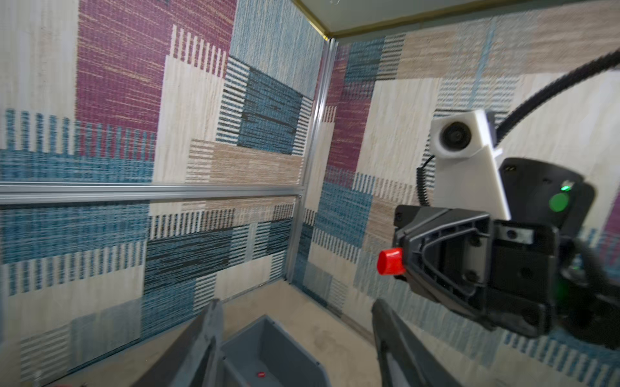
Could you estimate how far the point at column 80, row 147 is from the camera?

around 40.1cm

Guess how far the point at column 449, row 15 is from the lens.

around 59.6cm

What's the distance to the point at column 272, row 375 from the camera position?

around 53.7cm

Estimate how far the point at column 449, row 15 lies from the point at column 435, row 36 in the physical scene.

around 4.9cm

